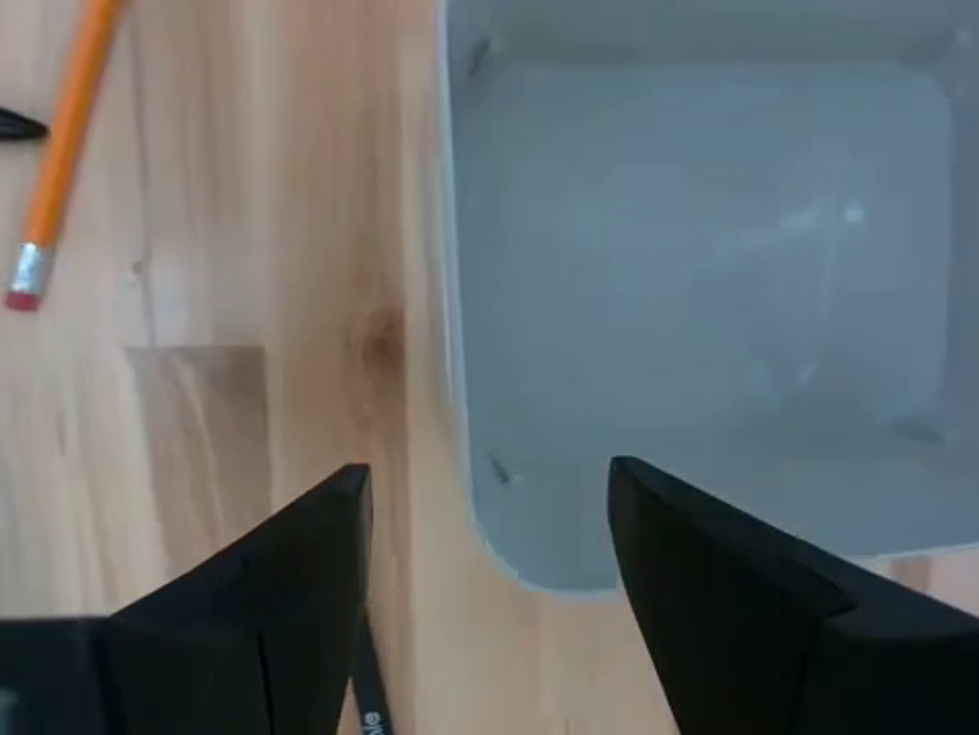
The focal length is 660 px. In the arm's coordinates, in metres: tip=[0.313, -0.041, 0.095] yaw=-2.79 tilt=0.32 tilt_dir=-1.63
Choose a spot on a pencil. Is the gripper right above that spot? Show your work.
Pencil: pixel (86, 62)
Going straight down, the gripper lands at: (416, 414)
Offset right in the image ≈ -0.094 m
Offset up in the image ≈ 0.103 m
Image right, in the arm's axes = (cos(yaw), sin(yaw)) = (cos(-2.79), sin(-2.79)) = (-0.939, -0.344)
Image up, in the arm's axes = (-sin(yaw), cos(yaw)) = (0.344, -0.939)
Move = offset right × image right + offset up × image up = -0.094 × (-0.939, -0.344) + 0.103 × (0.344, -0.939) = (0.124, -0.064) m
New position = tip + move = (0.313, -0.041) + (0.124, -0.064) = (0.437, -0.105) m
Distance to move = √(0.124² + (-0.064)²) = 0.140 m
Lined up (within 0.02 m)? 0.140 ≥ 0.02, so no
